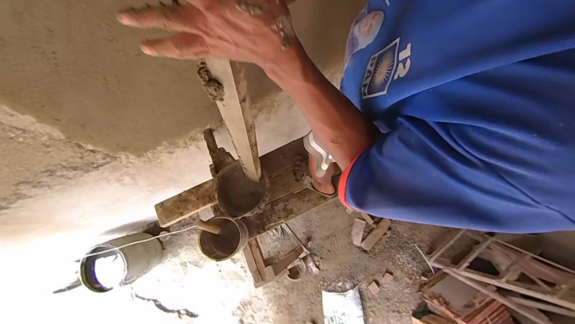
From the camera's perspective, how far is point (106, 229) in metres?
2.33

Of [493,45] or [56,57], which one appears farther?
[56,57]

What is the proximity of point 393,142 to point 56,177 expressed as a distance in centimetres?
151.9

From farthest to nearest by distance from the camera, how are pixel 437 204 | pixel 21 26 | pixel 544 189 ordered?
pixel 21 26, pixel 437 204, pixel 544 189

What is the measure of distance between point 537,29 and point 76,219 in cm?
238.7

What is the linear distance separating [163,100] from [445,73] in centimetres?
106.1

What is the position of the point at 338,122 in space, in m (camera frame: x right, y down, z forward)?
(0.064, -0.050, 0.320)

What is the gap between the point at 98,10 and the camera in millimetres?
600

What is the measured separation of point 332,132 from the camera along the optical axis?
1.071 feet

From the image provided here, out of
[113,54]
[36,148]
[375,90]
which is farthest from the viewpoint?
[36,148]

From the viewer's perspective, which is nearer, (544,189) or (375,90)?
(544,189)

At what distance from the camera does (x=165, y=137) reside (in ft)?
4.27

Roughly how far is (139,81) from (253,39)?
793 mm

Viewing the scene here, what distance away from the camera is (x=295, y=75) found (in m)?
0.29

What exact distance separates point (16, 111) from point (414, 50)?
103.9 centimetres

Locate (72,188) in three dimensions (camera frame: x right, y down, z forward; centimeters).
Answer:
(-114.3, 13.8, 135.4)

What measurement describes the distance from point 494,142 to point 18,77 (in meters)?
0.98

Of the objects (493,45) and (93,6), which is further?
(93,6)

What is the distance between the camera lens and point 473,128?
0.17m

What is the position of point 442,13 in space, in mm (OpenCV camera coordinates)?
(121, -116, 199)

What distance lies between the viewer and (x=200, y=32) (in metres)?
0.26

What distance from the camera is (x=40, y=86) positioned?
2.307 ft

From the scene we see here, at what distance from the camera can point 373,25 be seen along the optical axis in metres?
0.36
